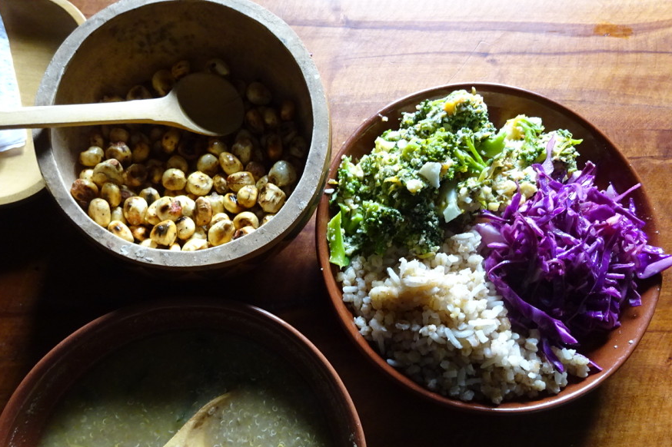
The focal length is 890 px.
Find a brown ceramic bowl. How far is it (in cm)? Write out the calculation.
Pixel: (587, 152)
Edge pixels: (404, 97), (613, 371)
Apparent size = sqrt((613 - 404)^2 + (371 - 97)^2) = 345 px
Real size ≈ 17.3 cm
Depth = focal length * real size / apparent size = 890 * 17.3 / 345 = 44.6 cm
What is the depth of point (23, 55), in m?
0.482
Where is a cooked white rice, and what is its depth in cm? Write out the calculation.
Pixel: (449, 325)
Edge pixels: (350, 266), (560, 389)
Apparent size = sqrt((560 - 350)^2 + (389 - 266)^2) = 243 px
Real size ≈ 11.8 cm
Depth = focal length * real size / apparent size = 890 * 11.8 / 243 = 43.2 cm
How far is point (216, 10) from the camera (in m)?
0.429
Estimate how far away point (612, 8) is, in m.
0.503
